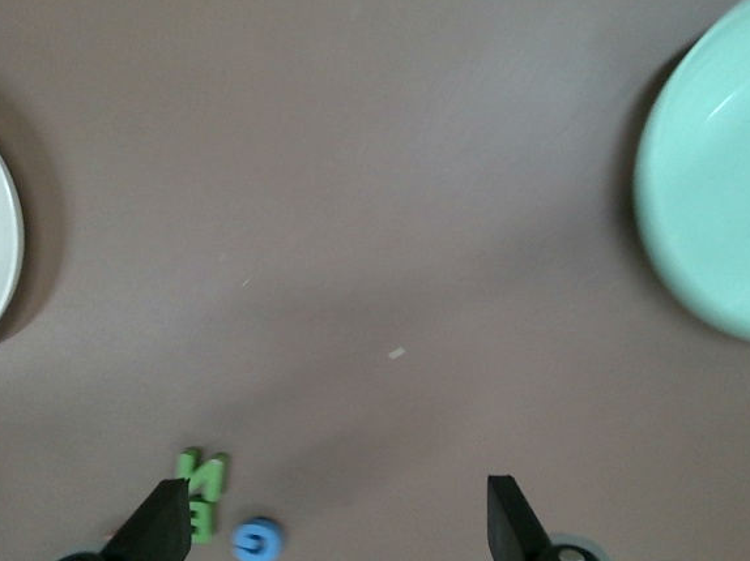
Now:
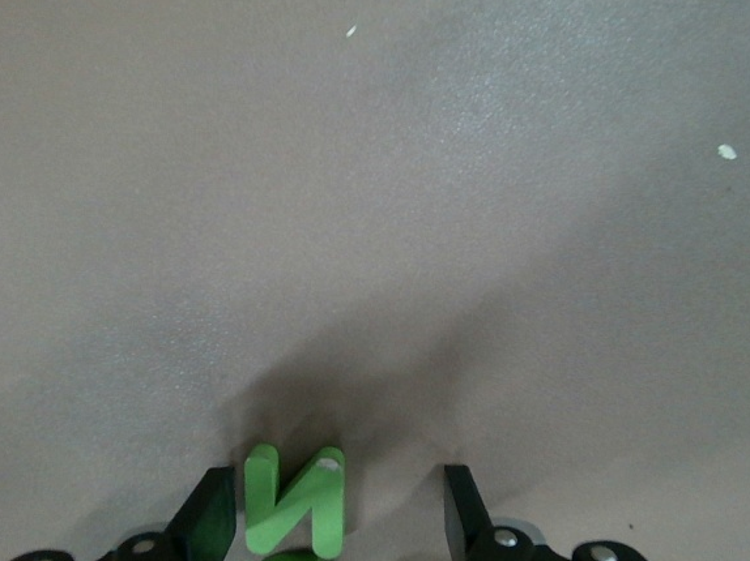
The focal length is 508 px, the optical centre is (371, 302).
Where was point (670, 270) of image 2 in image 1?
[369, 398]
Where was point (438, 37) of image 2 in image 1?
[280, 291]
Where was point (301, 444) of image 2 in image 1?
[207, 448]
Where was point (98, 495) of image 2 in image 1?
[115, 458]
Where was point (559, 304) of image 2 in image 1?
[321, 406]
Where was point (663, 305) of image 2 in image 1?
[365, 412]
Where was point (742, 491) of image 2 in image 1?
[395, 495]
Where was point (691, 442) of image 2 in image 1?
[374, 471]
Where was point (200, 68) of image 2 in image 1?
[181, 288]
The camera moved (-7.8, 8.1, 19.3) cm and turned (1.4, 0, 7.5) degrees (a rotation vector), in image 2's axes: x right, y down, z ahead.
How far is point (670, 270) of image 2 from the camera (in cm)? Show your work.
Match in image 1: (369, 398)
Lens distortion: small
With the camera's turn undone = (369, 398) rotated by (-1.4, 0, -7.5) degrees = (382, 410)
Shift in x = 382 - 670 = -288 px
Pixels from centre = 382 - 371 = 11 px
Depth = (focal length · move right - pixels from centre · move ahead) / shift = (508 · (-7.8) - 11 · 19.3) / (-288) = (-3962.4 - 212.3) / (-288) = -4174.7 / (-288) = 14.5 cm
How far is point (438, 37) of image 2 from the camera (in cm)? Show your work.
Match in image 1: (280, 291)
Lens distortion: small
With the camera's turn undone = (280, 291) rotated by (-1.4, 0, -7.5) degrees = (280, 315)
Shift in y = 315 - 37 = 278 px
Pixels from centre = 315 - 302 = 13 px
Depth = (focal length · move down - pixels from centre · move ahead) / shift = (508 · 8.1 - 13 · 19.3) / 278 = (4114.8 - 250.9) / 278 = 3863.9 / 278 = 13.9 cm
